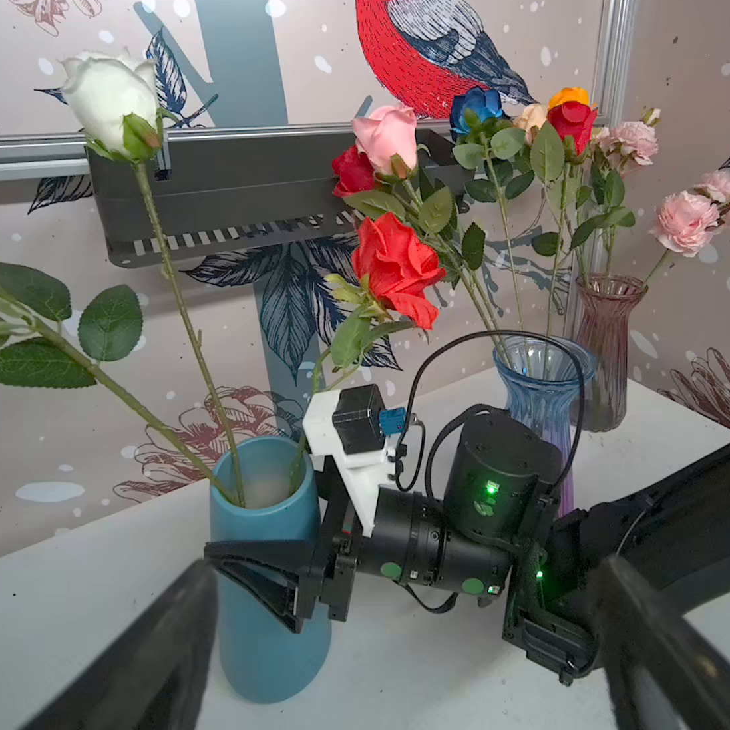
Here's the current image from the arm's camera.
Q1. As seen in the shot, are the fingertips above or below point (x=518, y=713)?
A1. Above.

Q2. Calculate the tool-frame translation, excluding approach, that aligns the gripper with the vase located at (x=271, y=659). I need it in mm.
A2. Left: 107 mm, down: 311 mm.

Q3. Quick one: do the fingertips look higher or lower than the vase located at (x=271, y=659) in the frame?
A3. Higher.

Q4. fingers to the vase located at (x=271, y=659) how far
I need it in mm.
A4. Approximately 363 mm.

